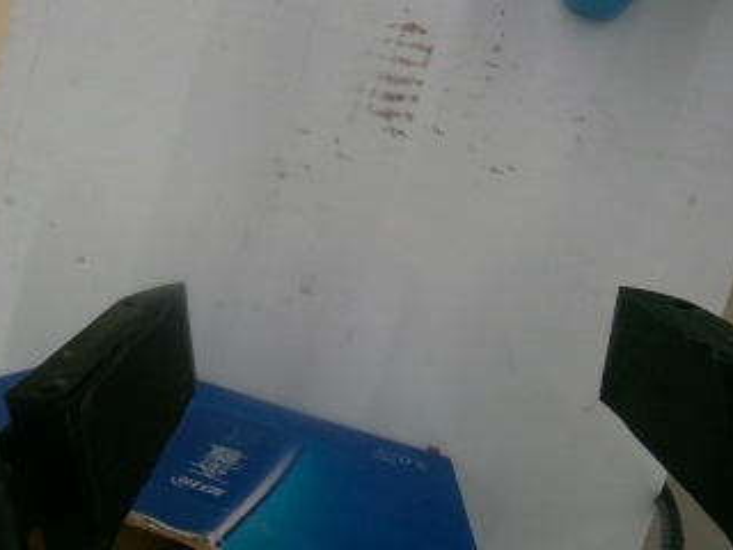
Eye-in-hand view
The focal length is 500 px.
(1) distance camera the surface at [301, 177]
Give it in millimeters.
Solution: It's about 328 mm away.
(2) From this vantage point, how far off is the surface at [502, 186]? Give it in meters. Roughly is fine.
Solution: Depth: 0.32 m.
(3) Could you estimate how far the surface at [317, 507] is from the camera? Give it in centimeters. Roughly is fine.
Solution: Somewhere near 22 cm.
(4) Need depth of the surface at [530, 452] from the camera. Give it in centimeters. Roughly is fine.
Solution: Its depth is about 33 cm.
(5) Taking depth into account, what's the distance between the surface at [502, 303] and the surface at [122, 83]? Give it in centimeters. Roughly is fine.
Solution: ~29 cm
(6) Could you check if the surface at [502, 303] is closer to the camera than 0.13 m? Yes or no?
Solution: no
